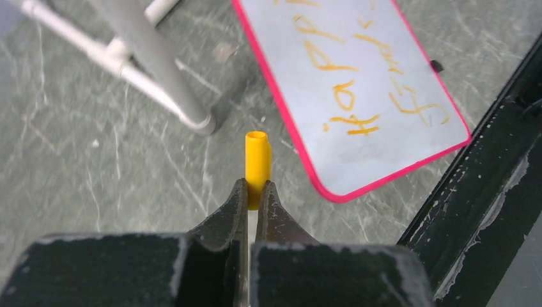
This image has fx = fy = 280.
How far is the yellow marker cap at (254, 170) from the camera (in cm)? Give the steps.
Actual size ≈ 1.3 cm
Endpoints: (245, 170), (271, 170)
Size in pixels = 271 - 245 = 26 px
Depth = focal length * actual size / size in pixels = 280 * 1.3 / 26 = 14.0 cm
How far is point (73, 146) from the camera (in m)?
0.42
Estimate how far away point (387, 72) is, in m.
0.33
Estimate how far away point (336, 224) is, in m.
0.38
